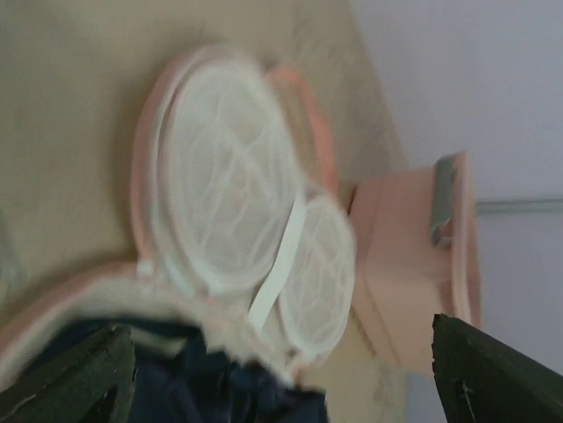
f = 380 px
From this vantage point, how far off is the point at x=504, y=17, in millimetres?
526 mm
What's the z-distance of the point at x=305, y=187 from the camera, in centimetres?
36.8 cm
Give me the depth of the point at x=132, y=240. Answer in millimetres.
214 mm
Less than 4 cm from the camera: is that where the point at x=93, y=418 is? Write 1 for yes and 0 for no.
0
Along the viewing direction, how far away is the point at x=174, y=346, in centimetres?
23.0 cm
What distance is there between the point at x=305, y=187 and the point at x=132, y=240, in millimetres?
193 mm
